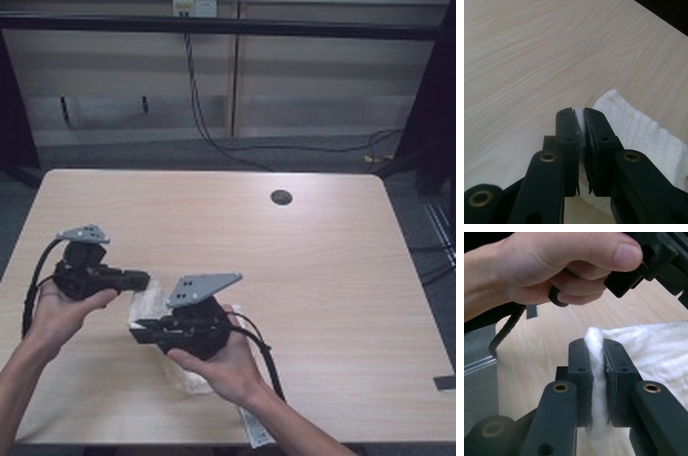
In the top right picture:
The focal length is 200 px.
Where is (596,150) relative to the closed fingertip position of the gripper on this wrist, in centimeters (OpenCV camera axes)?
(0.8, 0.7, -3.5)

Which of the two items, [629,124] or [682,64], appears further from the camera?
[682,64]

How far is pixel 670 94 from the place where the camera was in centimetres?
35.2

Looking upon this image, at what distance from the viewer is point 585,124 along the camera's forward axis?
9.6cm

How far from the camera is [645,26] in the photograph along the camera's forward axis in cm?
46.3

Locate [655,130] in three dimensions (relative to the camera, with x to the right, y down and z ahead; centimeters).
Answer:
(10.8, 2.6, 28.5)

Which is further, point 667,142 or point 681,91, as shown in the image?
point 681,91

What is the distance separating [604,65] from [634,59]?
73mm

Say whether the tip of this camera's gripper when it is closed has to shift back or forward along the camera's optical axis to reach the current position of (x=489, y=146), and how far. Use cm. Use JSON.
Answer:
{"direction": "forward", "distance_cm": 8.7}

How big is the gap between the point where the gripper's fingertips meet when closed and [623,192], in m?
0.05

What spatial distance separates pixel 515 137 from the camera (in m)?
0.22

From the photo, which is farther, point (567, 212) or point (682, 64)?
point (682, 64)

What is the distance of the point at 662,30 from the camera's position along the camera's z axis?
18.83 inches

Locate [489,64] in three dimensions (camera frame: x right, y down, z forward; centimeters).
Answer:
(-11.3, -6.2, 25.6)

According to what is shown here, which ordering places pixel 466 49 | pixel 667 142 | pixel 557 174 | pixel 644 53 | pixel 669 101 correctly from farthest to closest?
pixel 644 53 → pixel 669 101 → pixel 667 142 → pixel 466 49 → pixel 557 174

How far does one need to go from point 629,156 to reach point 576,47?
0.29m

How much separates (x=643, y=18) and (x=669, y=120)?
0.28 metres

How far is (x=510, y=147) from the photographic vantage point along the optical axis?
0.21 meters

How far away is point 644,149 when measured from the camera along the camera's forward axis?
0.26 meters

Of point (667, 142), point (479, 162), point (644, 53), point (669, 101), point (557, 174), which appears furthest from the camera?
point (644, 53)

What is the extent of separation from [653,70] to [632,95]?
0.09 m

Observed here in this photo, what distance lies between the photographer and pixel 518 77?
0.26 metres

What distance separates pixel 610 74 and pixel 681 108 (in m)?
0.13

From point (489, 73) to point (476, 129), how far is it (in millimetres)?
81

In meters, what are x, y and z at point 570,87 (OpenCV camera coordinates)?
(-0.008, -0.035, 0.285)

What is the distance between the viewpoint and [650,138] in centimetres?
27.5

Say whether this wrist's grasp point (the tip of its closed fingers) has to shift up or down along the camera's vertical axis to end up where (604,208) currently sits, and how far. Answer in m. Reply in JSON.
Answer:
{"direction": "down", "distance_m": 0.089}
